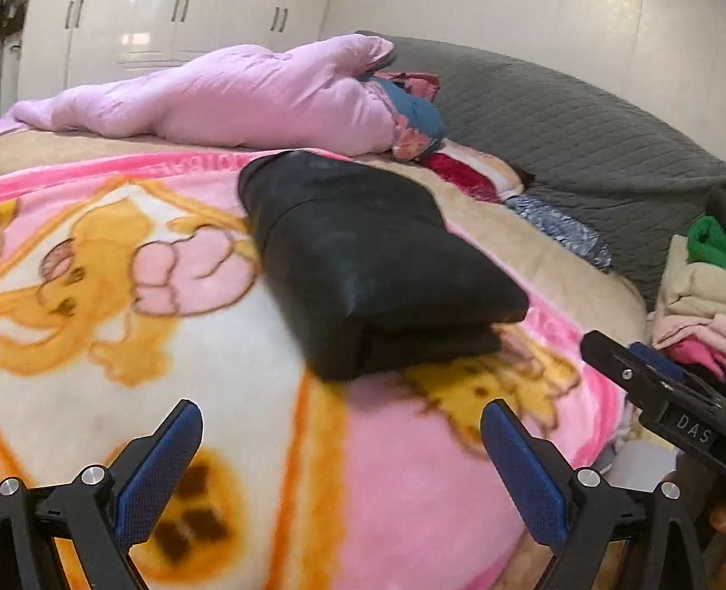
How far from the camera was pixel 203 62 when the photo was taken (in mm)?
687

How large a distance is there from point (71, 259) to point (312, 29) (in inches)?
116.76

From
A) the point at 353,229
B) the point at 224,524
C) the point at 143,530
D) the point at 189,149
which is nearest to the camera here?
the point at 143,530

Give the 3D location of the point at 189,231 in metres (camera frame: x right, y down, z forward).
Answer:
(-0.218, -0.082, 0.392)

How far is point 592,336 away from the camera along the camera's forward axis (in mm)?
159

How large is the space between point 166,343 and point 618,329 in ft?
2.37

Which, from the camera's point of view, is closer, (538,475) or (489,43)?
(538,475)

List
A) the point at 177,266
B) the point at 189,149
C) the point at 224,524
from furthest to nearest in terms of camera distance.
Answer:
the point at 189,149 → the point at 177,266 → the point at 224,524

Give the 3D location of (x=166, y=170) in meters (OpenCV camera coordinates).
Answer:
(-0.351, -0.231, 0.521)

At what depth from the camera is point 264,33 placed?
2065 millimetres

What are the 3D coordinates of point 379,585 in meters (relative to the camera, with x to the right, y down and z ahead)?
(0.012, 0.158, 0.138)

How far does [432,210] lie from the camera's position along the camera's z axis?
384mm

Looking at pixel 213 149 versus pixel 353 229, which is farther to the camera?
pixel 213 149

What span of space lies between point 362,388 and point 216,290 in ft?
0.57

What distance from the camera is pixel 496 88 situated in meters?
1.23

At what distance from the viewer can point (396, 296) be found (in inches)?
9.21

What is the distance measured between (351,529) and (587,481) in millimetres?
147

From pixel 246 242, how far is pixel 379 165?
714 mm

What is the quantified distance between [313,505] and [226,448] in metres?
0.06

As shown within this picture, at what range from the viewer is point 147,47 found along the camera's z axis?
160.3cm

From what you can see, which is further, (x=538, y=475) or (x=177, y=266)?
(x=177, y=266)

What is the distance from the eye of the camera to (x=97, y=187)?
1.362 feet

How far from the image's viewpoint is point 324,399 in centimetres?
24.0
